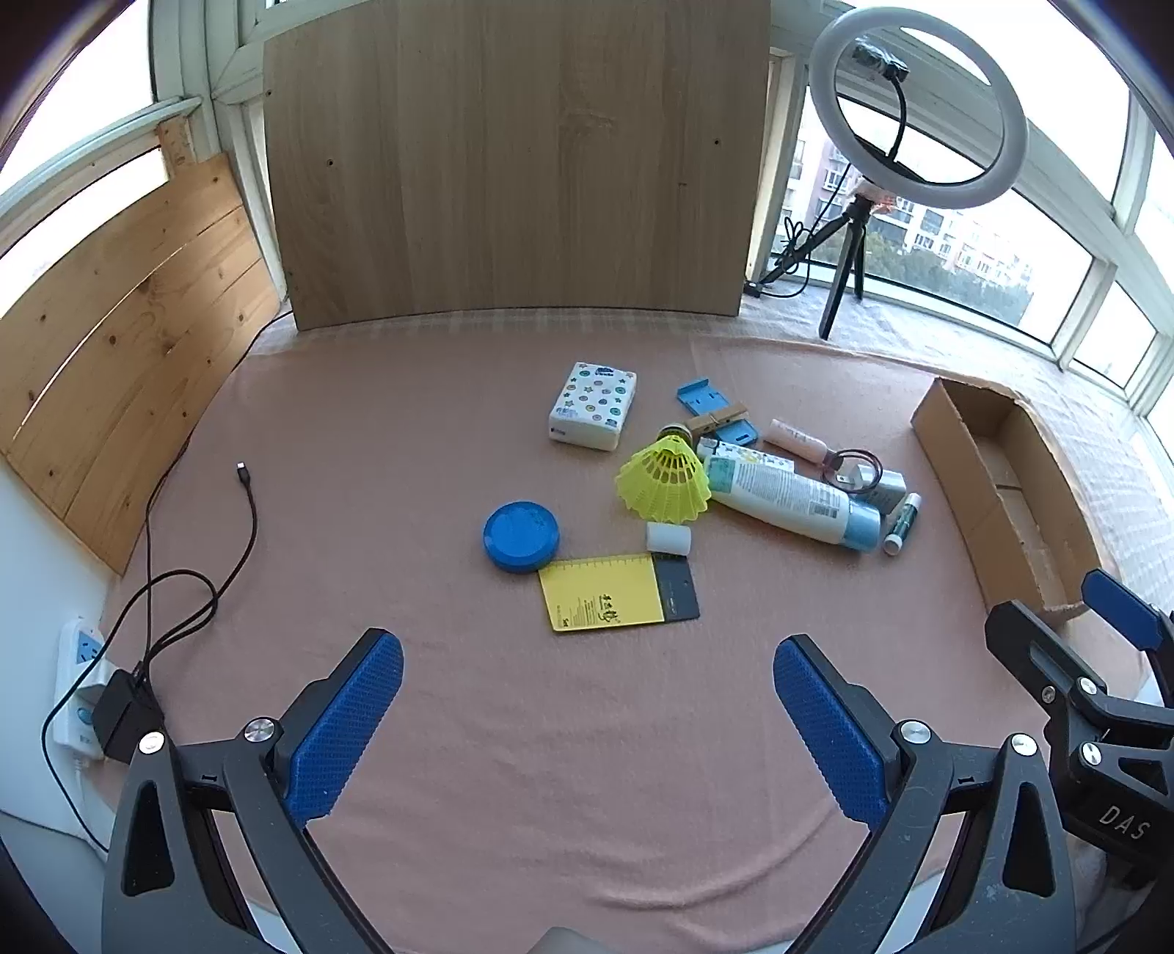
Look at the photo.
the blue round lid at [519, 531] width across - 0.049 m
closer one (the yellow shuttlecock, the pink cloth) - the pink cloth
